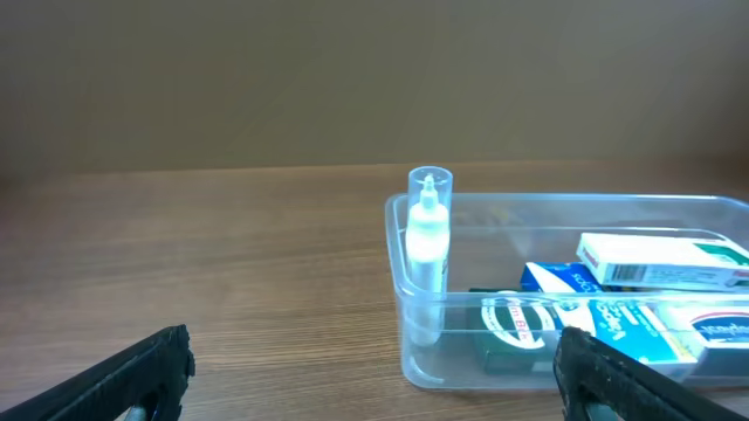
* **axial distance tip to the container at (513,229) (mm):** 221
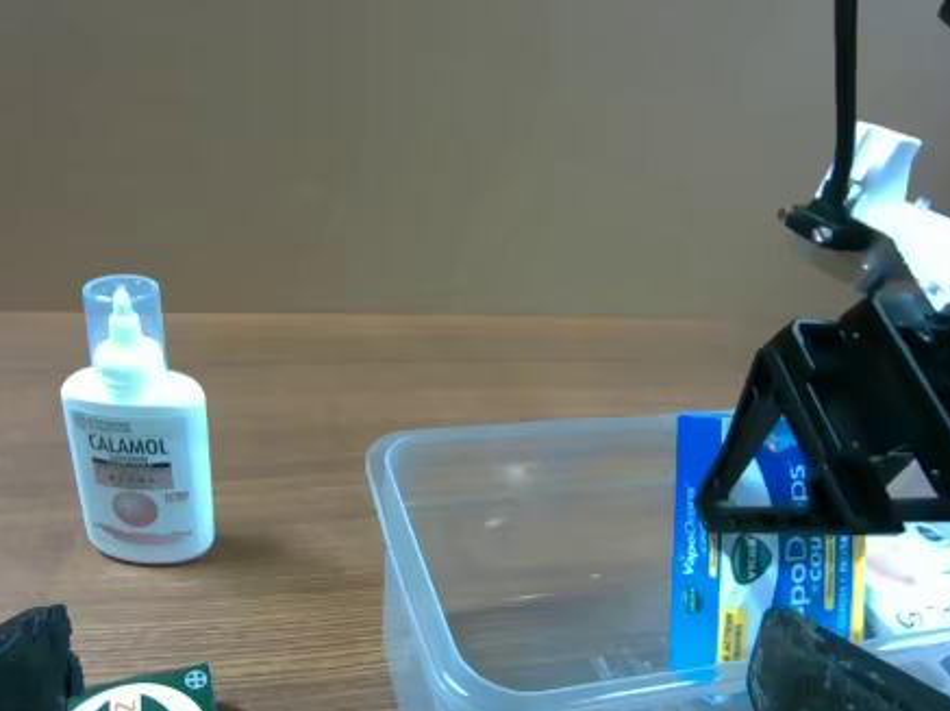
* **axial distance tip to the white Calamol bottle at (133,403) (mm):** 191
